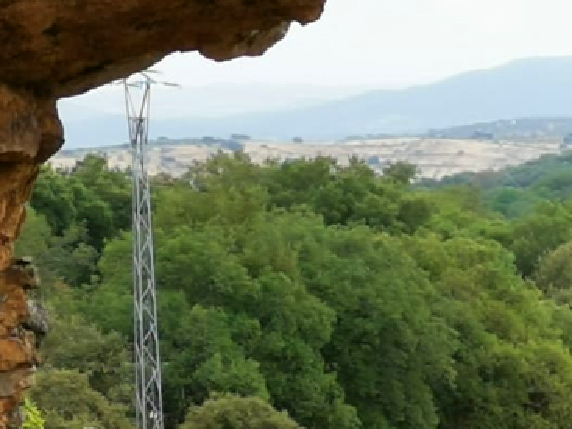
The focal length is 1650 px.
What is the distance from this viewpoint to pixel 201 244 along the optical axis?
27.3m

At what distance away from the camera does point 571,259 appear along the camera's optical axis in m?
39.3

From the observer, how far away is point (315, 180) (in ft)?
124

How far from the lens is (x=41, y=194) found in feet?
117

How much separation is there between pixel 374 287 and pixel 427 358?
1.51m

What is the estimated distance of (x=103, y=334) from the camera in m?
26.5

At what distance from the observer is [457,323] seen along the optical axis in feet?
95.7

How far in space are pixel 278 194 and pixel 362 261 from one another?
8980mm

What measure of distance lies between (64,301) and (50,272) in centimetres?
429

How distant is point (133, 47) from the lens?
5.22 m

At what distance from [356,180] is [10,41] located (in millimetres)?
32826

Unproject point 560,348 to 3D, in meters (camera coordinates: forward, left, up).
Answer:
(28.18, -4.73, -2.31)

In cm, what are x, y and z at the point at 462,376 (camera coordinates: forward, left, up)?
(2896, -311, -286)

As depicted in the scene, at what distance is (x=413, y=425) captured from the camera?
27237 mm

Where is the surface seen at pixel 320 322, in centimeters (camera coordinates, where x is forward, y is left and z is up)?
(2692, -56, -176)

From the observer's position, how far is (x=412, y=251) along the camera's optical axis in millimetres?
30663
